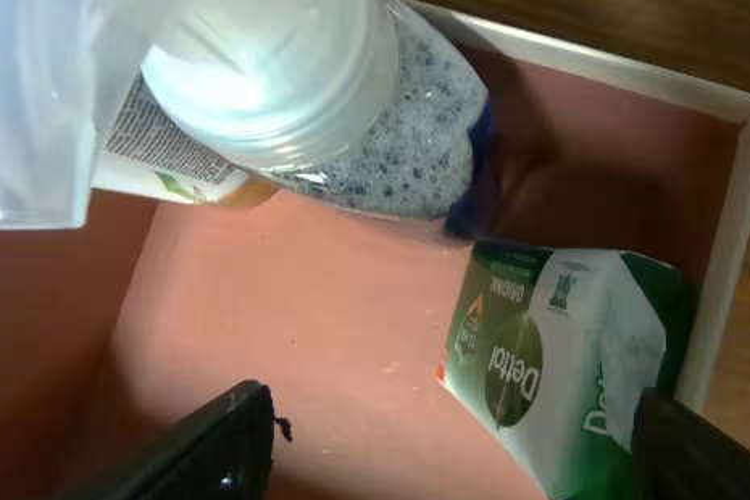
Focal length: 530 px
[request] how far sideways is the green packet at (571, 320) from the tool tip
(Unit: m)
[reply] right 0.027
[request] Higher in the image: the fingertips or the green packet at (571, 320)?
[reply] the green packet at (571, 320)
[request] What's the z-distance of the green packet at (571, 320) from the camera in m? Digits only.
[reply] 0.114
